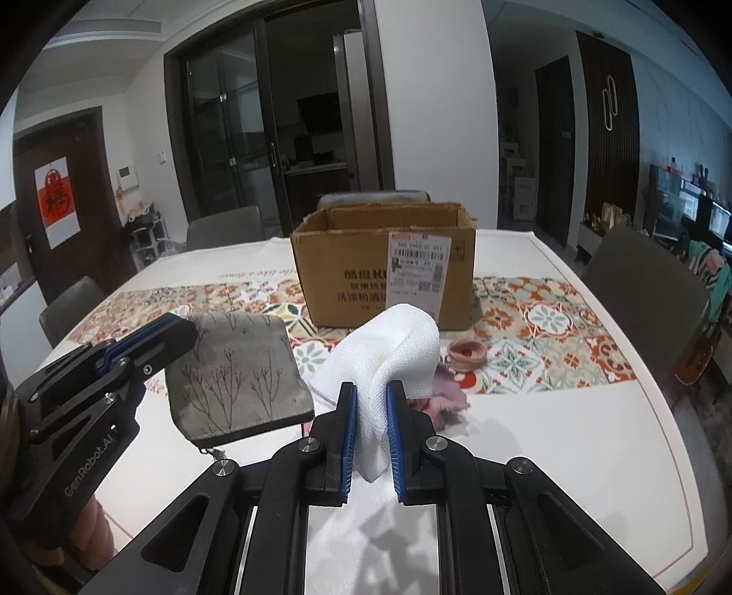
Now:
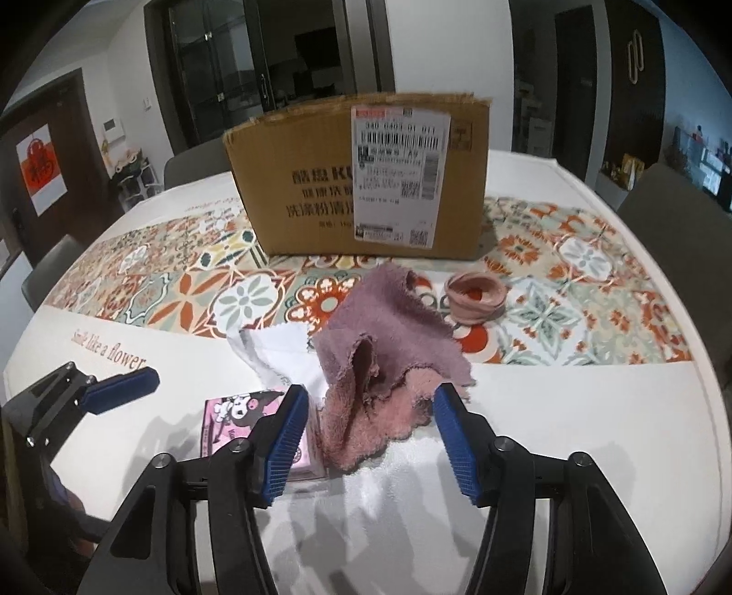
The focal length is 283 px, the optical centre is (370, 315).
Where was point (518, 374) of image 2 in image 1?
[496, 399]
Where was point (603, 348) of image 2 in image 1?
[556, 379]
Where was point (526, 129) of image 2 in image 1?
[512, 188]
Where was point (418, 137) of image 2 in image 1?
[431, 252]
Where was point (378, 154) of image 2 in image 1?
[404, 263]
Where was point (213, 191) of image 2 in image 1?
[241, 260]
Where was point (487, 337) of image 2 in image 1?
[476, 379]
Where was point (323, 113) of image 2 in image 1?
[370, 234]
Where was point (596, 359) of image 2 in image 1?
[551, 386]
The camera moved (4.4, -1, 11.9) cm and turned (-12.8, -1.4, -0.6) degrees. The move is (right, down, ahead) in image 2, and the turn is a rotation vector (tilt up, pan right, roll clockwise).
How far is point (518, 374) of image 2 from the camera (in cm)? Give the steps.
In image 1: (496, 399)
Lens distortion: too large to triangulate
Depth by eye ≈ 17.0 cm
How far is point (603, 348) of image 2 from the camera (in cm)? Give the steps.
In image 1: (556, 379)
Lens distortion: too large to triangulate
Depth by eye ≈ 17.0 cm
